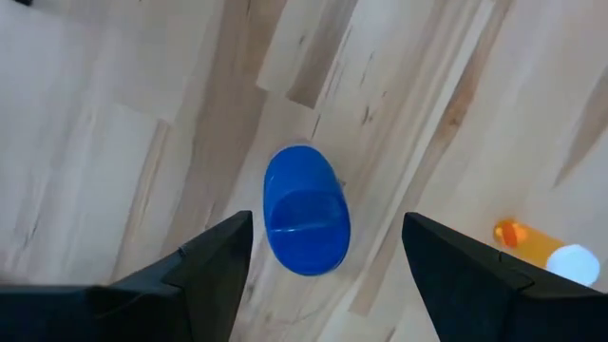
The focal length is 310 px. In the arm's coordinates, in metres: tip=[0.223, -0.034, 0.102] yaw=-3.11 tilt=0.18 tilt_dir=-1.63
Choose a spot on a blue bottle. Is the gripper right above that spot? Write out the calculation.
Blue bottle: pixel (307, 221)
Spot straight below the gripper: (327, 204)
Gap right in the image ≈ -0.009 m
Gap up in the image ≈ -0.007 m
Image right, in the arm's axes = (cos(yaw), sin(yaw)) = (cos(-3.11), sin(-3.11)) = (-1.000, -0.032)
Image up, in the arm's axes = (-sin(yaw), cos(yaw)) = (0.032, -1.000)
Move = gap right × image right + gap up × image up = -0.009 × (-1.000, -0.032) + (-0.007) × (0.032, -1.000) = (0.009, 0.007) m
New position = tip + move = (0.223, -0.034) + (0.009, 0.007) = (0.232, -0.027) m
Length of the move = √(0.009² + 0.007²) = 0.011 m
Lined up (within 0.02 m)? 0.011 < 0.02, so yes
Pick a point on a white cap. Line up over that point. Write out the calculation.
White cap: pixel (573, 262)
Spot straight below the gripper: (327, 204)
Gap right in the image ≈ 0.149 m
Gap up in the image ≈ -0.045 m
Image right, in the arm's axes = (cos(yaw), sin(yaw)) = (cos(-3.11), sin(-3.11)) = (-1.000, -0.032)
Image up, in the arm's axes = (-sin(yaw), cos(yaw)) = (0.032, -1.000)
Move = gap right × image right + gap up × image up = 0.149 × (-1.000, -0.032) + (-0.045) × (0.032, -1.000) = (-0.150, 0.040) m
New position = tip + move = (0.223, -0.034) + (-0.150, 0.040) = (0.073, 0.006) m
Length of the move = √((-0.150)² + 0.040²) = 0.155 m
Lined up to begin with (within 0.02 m)? 0.155 ≥ 0.02, so no
